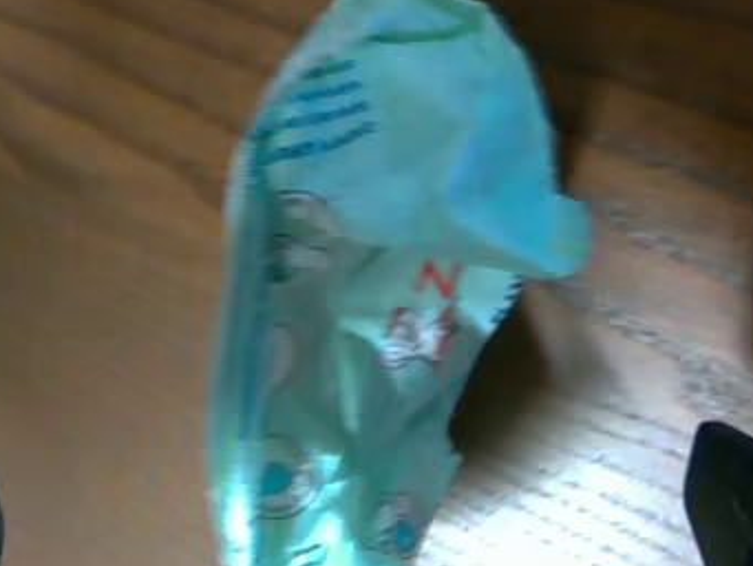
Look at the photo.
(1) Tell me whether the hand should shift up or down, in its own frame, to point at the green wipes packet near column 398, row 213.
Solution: up
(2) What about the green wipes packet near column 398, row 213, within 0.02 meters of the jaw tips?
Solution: no
